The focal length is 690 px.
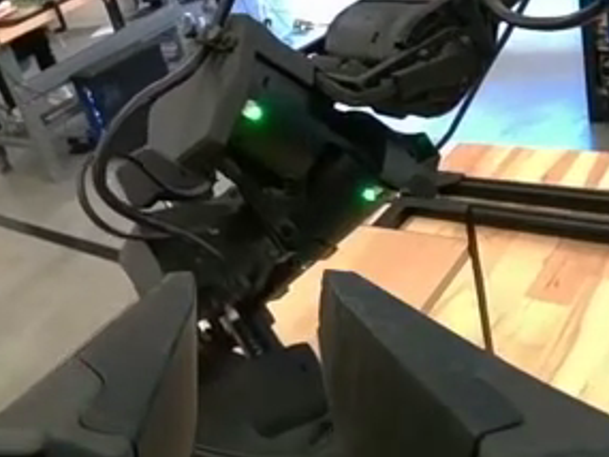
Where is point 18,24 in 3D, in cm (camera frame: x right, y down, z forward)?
(-141.0, -100.7, 319.8)

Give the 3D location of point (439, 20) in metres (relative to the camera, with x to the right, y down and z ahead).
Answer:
(0.065, -0.103, 0.347)

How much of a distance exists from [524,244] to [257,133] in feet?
1.859

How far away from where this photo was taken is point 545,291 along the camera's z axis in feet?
2.431

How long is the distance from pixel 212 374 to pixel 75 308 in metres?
2.208

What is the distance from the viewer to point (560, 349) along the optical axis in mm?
672

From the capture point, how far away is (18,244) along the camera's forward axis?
9.893ft

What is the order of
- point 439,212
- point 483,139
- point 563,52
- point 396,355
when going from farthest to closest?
point 563,52, point 483,139, point 439,212, point 396,355

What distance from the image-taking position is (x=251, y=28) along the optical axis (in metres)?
0.309

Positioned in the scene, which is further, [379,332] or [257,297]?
[257,297]

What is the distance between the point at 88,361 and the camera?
0.072 meters

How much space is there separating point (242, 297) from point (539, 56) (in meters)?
3.274

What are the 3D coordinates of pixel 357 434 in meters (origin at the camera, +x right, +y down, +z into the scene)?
(0.006, 0.026, 0.090)

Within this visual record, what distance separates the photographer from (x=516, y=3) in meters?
0.381

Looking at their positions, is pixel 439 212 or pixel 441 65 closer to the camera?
pixel 441 65

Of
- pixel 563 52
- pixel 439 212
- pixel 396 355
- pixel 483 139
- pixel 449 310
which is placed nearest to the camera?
pixel 396 355

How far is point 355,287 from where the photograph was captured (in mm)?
100

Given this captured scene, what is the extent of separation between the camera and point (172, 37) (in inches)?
152.40

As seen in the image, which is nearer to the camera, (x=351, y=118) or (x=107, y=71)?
(x=351, y=118)

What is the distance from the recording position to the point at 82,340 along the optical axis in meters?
2.310

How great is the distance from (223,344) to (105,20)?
3.800m

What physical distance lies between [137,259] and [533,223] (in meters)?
0.583

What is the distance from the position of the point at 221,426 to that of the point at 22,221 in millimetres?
3126
